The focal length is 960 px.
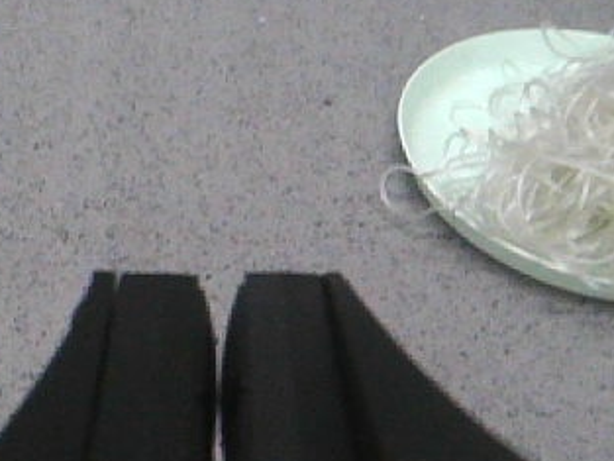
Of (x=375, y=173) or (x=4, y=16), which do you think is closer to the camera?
(x=375, y=173)

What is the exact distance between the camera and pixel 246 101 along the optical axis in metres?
0.490

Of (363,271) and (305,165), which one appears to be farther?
(305,165)

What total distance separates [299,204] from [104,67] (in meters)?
0.143

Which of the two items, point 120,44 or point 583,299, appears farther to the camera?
point 120,44

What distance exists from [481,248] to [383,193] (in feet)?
0.177

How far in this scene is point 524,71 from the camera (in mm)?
515

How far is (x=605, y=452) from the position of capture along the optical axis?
0.362 metres

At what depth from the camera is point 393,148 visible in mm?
471

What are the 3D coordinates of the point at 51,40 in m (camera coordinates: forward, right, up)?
(0.516, -0.141, 0.105)

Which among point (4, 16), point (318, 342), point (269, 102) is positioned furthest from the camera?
point (4, 16)

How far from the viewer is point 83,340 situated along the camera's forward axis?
0.099 m

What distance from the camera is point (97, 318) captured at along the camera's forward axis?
104mm

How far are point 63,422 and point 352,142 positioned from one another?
39.3 cm

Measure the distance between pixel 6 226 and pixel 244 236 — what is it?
0.340ft

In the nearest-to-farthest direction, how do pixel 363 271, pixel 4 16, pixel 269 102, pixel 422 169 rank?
pixel 363 271 < pixel 422 169 < pixel 269 102 < pixel 4 16

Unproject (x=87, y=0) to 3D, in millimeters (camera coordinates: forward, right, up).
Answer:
(548, -129, 134)

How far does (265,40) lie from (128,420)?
459 millimetres

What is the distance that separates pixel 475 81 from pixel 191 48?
15.3 cm

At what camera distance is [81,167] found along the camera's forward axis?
1.457ft

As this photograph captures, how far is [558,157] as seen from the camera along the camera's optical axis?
1.272 ft

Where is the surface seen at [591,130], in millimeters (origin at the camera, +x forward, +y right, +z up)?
(395, 113, 41)

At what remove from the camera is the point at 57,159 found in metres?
0.446
